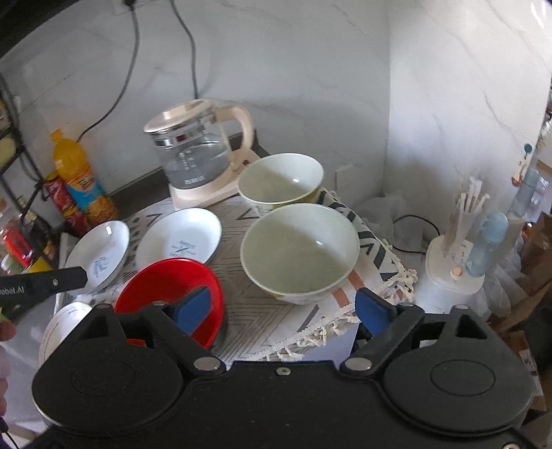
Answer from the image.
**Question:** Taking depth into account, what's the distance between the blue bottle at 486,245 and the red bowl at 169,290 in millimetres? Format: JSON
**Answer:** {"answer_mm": 708}

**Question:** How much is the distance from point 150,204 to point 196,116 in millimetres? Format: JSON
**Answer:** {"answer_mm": 281}

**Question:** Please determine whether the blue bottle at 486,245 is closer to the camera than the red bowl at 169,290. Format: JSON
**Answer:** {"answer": false}

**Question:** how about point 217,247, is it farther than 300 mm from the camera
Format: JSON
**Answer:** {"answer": true}

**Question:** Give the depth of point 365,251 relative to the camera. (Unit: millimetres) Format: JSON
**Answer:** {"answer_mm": 394}

